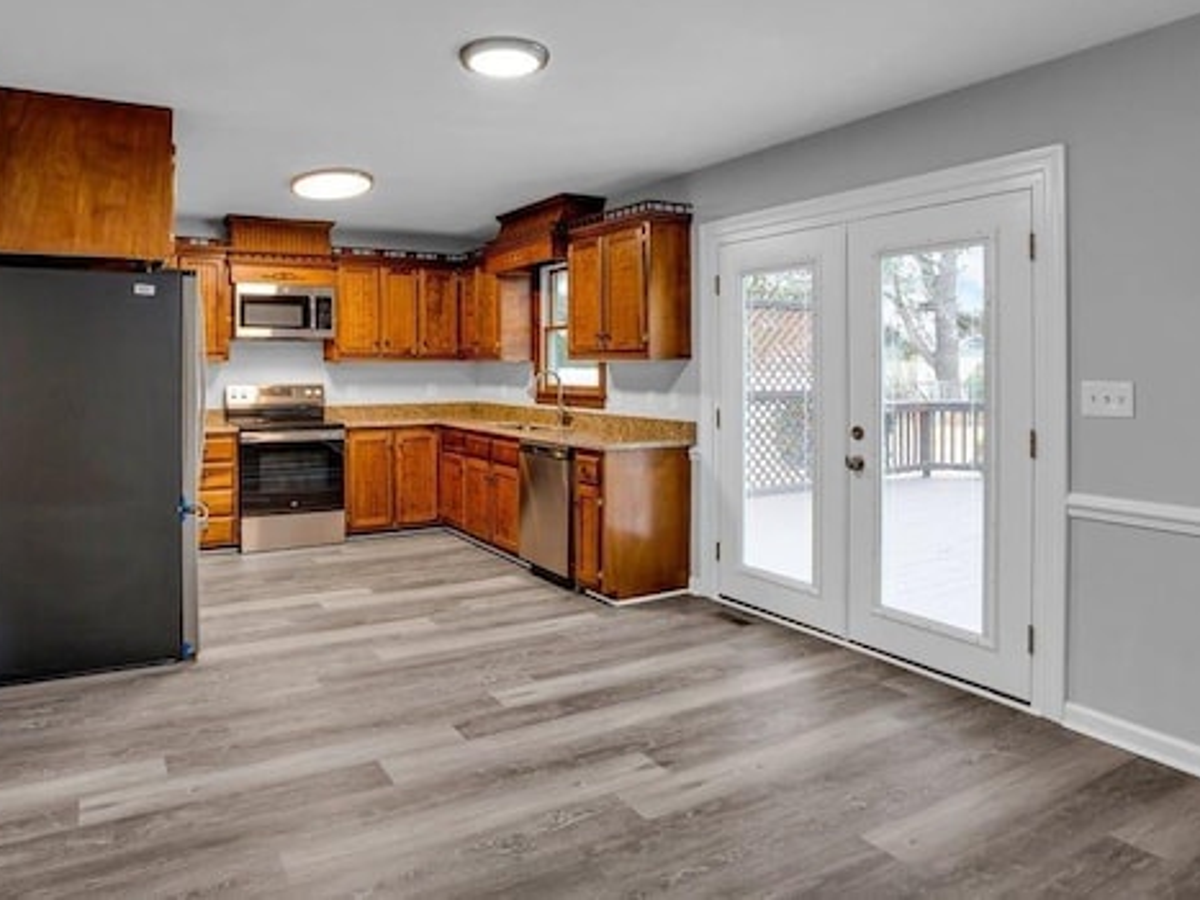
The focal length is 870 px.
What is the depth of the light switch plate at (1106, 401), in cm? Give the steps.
Edge pixels: (1078, 399), (1135, 399)
Actual size ~ 20.5 cm
Size in the image = 1135 - 1078 = 57 px
Distance = focal length * actual size / size in the image = 870 * 20.5 / 57 = 312.9 cm
